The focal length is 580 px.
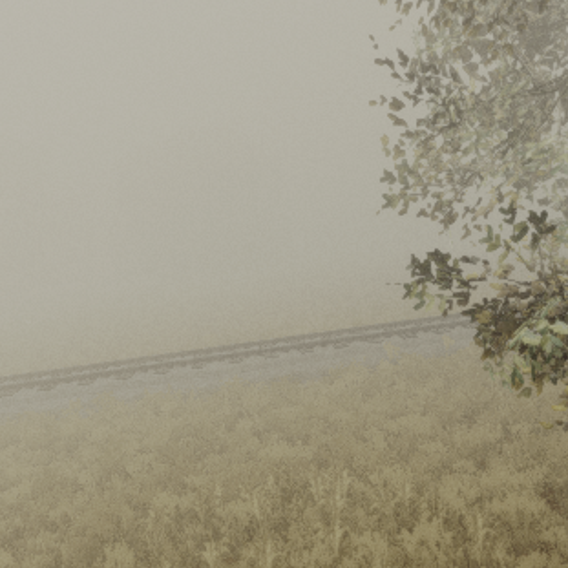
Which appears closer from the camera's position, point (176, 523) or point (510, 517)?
point (510, 517)

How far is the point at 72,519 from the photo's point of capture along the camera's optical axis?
9362mm

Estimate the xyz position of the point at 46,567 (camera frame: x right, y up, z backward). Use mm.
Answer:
(-3246, -3738, -8875)

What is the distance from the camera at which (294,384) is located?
1552 cm

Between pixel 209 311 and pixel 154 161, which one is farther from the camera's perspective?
pixel 154 161

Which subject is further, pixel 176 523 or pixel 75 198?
pixel 75 198

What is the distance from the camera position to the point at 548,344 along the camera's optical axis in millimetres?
5792

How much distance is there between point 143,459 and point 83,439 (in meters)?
3.00

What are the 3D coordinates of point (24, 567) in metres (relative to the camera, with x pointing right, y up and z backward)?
(-3.33, -3.51, -8.33)

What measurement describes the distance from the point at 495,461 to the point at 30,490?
7637 millimetres

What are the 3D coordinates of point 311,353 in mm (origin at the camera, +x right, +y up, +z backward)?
(815, -1904, -18142)

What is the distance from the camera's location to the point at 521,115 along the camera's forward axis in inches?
417

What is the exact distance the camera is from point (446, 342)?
1722cm

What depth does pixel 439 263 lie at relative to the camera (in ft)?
24.3

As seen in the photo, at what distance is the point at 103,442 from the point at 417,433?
6.78m

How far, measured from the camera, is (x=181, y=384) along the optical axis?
16891 mm

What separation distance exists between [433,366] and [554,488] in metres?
6.81

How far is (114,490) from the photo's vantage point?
10075 mm

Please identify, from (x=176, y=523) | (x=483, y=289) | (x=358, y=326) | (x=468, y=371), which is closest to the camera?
(x=176, y=523)

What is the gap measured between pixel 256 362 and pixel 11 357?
552 inches

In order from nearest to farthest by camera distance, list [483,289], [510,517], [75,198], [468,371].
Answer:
1. [510,517]
2. [468,371]
3. [483,289]
4. [75,198]
